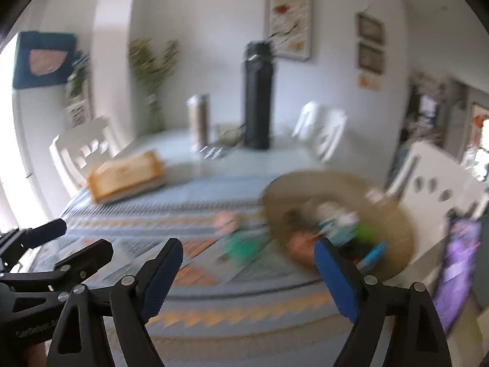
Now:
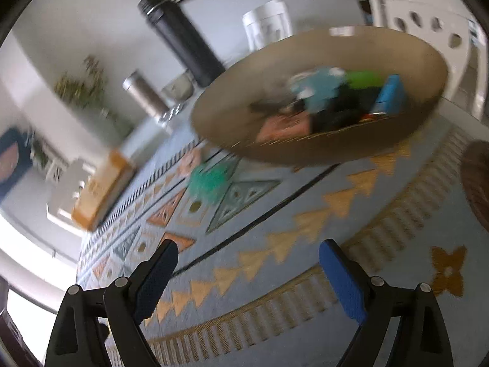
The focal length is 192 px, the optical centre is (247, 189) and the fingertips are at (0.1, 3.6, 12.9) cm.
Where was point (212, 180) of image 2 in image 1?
[243, 248]
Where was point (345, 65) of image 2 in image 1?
[362, 213]
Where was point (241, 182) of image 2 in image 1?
[265, 260]
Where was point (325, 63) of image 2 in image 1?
[351, 204]
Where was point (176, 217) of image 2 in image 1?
[204, 257]
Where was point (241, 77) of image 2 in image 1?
[297, 184]
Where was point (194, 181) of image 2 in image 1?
[227, 239]
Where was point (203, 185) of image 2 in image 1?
[235, 247]
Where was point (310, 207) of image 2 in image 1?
[303, 296]
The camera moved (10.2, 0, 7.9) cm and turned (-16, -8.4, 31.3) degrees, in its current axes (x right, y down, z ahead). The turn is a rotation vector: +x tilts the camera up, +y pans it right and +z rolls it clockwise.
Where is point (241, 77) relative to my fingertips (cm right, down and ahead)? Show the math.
Match in image 1: (297, 184)
Lens distortion: significant, but it mostly cancels in the depth
With the camera's turn undone = (297, 184) rotated by (16, 8.4, -31.3) degrees = (305, 92)
Shift in x = 305 - 241 = 64 px
Pixels from centre = 305 - 247 = 58 px
Depth = (focal length * move right - pixels from centre * move ahead) / shift = (192 * 10.2 - 58 * 7.9) / 64 = (1958.4 - 458.2) / 64 = 1500.2 / 64 = 23.4 cm
Right of the camera ~ -0.8 cm
Down from the camera ~ -15.6 cm
From the fingertips = (right, down, depth) - fingertips = (-0.8, -15.6, 23.4) - (0.1, 3.6, 12.9) = (-0.9, -19.2, 10.5) cm
Is that point where the fingertips would close? no
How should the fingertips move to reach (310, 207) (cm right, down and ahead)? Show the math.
Match in image 1: (303, 296)
Lens distortion: too large to triangulate
Estimated depth ~ 14.0 cm
Right of the camera ~ 4.9 cm
Down from the camera ~ 1.4 cm
From the fingertips = (right, down, depth) - fingertips = (4.9, 1.4, 14.0) - (0.1, 3.6, 12.9) = (4.8, -2.2, 1.1) cm
Is that point where the fingertips would close? no
